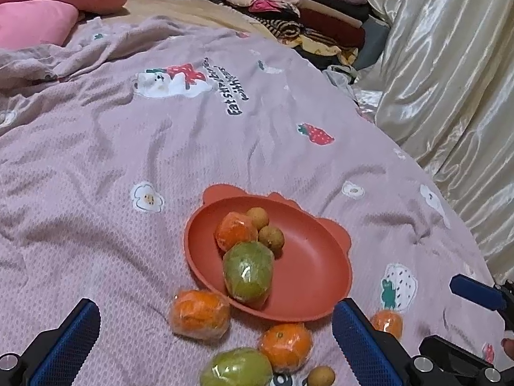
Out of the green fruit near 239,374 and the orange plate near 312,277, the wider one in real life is the orange plate.
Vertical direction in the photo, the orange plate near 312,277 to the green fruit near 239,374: down.
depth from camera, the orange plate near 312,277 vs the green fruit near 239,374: farther
